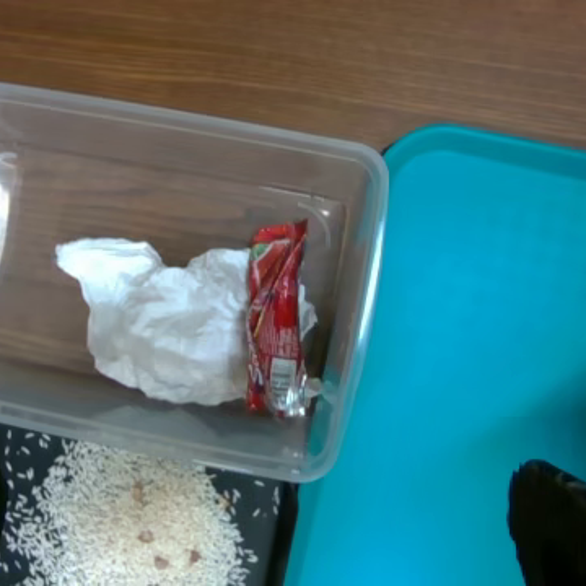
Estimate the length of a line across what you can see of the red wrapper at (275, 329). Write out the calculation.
True size ≈ 12.6 cm
Opposite edges: (275, 227), (275, 414)
Size in pixels = 414 − 227 = 187 px
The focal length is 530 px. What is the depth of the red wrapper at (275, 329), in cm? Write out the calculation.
Distance = focal length × true size ÷ size in pixels = 530 × 12.6 ÷ 187 = 35.7 cm
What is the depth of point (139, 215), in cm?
39.1
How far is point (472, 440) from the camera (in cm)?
36.9
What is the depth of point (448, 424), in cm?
37.0
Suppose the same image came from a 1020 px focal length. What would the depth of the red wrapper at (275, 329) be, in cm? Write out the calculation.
Distance = focal length × true size ÷ size in pixels = 1020 × 12.6 ÷ 187 = 68.7 cm
